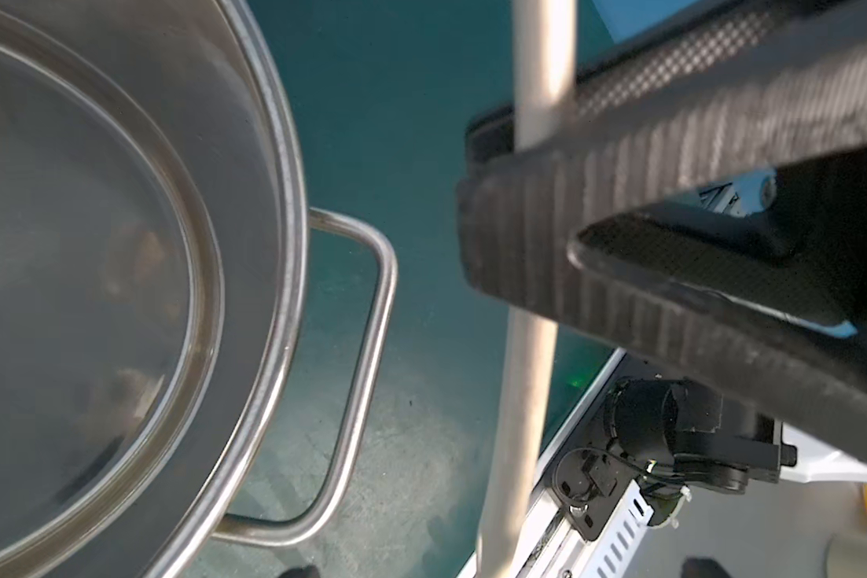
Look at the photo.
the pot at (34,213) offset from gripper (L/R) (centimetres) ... left by 22.4
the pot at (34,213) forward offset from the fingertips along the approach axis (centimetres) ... 17.2
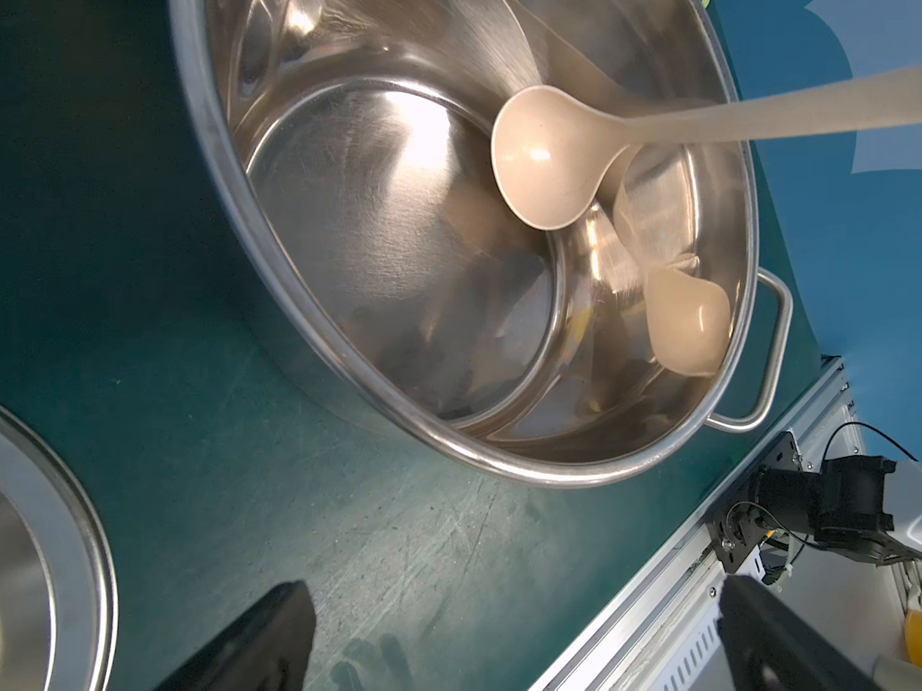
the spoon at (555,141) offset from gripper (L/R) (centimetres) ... right by 2.6
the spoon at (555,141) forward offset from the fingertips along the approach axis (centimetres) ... 25.3
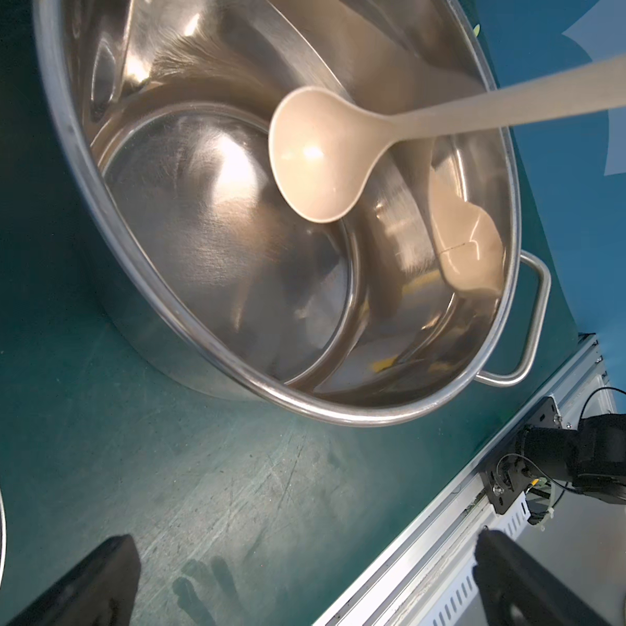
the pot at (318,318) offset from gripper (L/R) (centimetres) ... right by 1.1
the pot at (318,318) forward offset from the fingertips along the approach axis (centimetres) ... 24.5
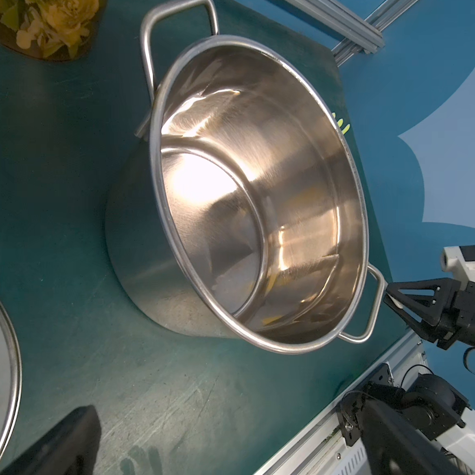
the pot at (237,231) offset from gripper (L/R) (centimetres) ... right by 0.9
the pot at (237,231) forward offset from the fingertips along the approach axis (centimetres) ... 31.5
